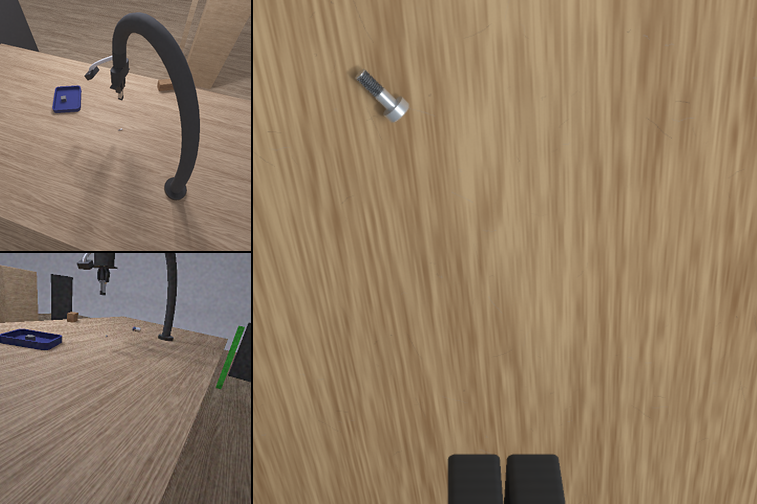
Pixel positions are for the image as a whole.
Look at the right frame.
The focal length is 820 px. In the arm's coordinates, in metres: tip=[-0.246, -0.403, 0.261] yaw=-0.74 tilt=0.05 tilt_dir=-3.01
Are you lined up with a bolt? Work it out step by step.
Bolt: pixel (383, 97)
Where the gripper would land: (487, 56)
Offset right in the image ≈ -0.037 m
Offset up in the image ≈ -0.012 m
Image right, in the arm's axes = (cos(yaw), sin(yaw)) = (cos(-0.74), sin(-0.74)) = (0.738, -0.674)
Image up, in the arm's axes = (-sin(yaw), cos(yaw)) = (0.674, 0.738)
Move = offset right · image right + offset up · image up = -0.037 · (0.738, -0.674) + (-0.012) · (0.674, 0.738) = (-0.035, 0.016) m
Target = tip + move = (-0.246, -0.403) + (-0.035, 0.016) = (-0.281, -0.387) m
Length of the move = √((-0.035)² + 0.016²) = 0.038 m
Lined up (within 0.02 m)? 0.038 ≥ 0.02, so no
